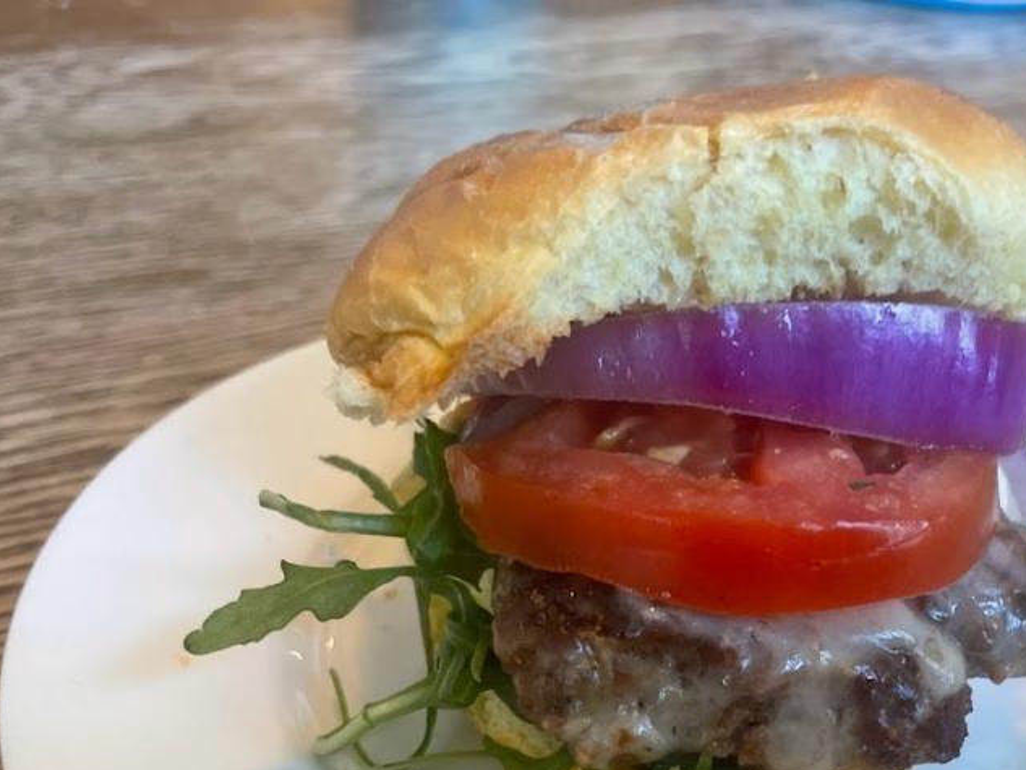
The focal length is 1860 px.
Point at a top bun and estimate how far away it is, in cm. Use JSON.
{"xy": [691, 226], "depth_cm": 25.0}
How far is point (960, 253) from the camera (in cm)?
26.2
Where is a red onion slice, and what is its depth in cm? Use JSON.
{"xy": [811, 368], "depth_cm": 26.1}
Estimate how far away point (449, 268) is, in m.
0.25
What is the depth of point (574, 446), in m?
0.27
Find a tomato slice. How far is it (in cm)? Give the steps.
Pixel: (723, 508)
Endpoints: (451, 479), (991, 527)
Size in pixels = sqrt((991 - 451)**2 + (527 - 479)**2) = 542 px
Actual size ~ 7.7 cm
Distance from the camera = focal length * actual size / size in pixels = 1860 * 7.7 / 542 = 26.4 cm
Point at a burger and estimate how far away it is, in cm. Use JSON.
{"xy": [701, 472], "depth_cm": 26.6}
